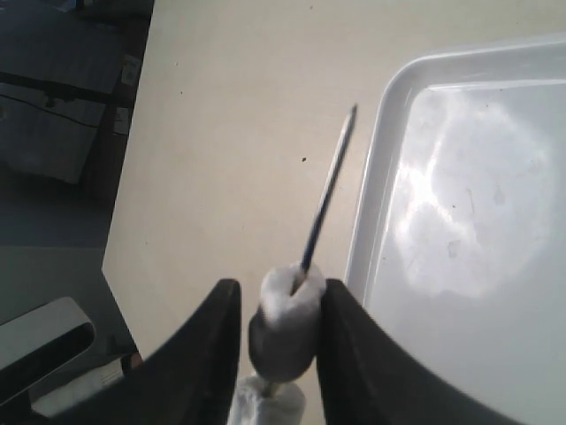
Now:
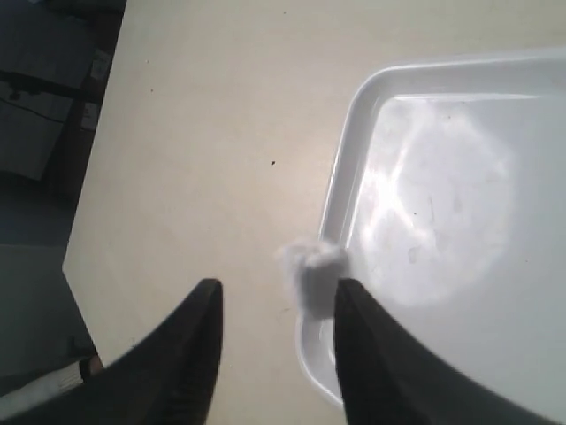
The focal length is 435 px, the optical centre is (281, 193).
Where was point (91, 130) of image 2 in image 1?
[124, 134]
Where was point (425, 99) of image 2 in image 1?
[460, 88]
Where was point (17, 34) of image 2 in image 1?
[50, 43]
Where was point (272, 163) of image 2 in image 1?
[303, 159]
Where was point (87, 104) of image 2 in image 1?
[118, 109]
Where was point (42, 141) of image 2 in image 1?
[77, 146]
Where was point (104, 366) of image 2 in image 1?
[143, 362]
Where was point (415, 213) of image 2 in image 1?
[453, 206]
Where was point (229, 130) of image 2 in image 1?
[259, 129]
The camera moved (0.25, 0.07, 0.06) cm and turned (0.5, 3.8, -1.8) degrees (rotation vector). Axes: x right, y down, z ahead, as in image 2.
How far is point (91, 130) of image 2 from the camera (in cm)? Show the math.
Same point in image 1: (124, 134)
Lens distortion: small
Corrected for the turn = (124, 134) rotated by (-0.5, -3.8, 1.8) degrees = (93, 131)
Shift in x = 93 - 91 = 2 px, too small to triangulate
Depth ≈ 163.0 cm
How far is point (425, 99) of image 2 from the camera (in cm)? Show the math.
Same point in image 1: (460, 88)
Lens distortion: small
Corrected for the turn = (460, 88) rotated by (-0.5, -3.8, 1.8) degrees = (430, 100)
Shift in x = 430 - 425 = 5 px, too small to triangulate
Depth ≈ 23.6 cm
